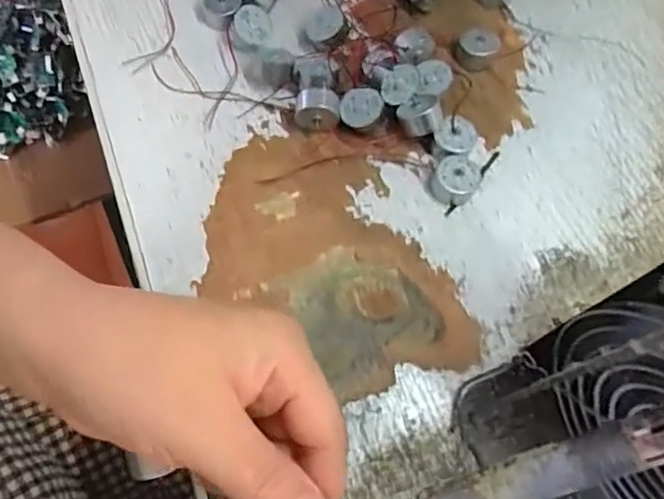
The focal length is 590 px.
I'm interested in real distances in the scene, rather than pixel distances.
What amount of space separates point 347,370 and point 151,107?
0.589 ft

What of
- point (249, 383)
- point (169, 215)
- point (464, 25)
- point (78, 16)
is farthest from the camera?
point (464, 25)

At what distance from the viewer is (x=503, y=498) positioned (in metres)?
0.168

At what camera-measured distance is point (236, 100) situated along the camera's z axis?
330 millimetres

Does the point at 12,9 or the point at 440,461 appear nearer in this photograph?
the point at 440,461

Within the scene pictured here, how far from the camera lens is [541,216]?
326 mm

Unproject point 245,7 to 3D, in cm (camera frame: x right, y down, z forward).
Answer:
(-5.1, -14.3, 33.6)

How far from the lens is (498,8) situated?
386mm

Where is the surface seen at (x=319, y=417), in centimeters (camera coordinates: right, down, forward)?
(-0.5, 5.7, 20.6)

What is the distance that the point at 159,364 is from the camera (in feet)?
0.609

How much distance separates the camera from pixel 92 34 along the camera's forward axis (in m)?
0.333

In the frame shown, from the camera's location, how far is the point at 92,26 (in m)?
0.333

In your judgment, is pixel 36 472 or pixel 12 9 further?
pixel 12 9

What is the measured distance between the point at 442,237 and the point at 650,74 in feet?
0.592

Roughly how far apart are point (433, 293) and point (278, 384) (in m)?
0.122

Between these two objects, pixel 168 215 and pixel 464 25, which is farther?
pixel 464 25

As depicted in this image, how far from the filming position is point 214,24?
34.6 centimetres

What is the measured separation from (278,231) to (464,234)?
0.317 feet

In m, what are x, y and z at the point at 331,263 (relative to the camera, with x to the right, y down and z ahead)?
(-0.001, 0.007, 0.301)

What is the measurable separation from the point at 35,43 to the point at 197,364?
16.44 inches

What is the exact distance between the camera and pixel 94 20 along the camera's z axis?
1.103 feet

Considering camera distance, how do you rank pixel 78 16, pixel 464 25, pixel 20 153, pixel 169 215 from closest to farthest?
pixel 169 215 < pixel 78 16 < pixel 464 25 < pixel 20 153
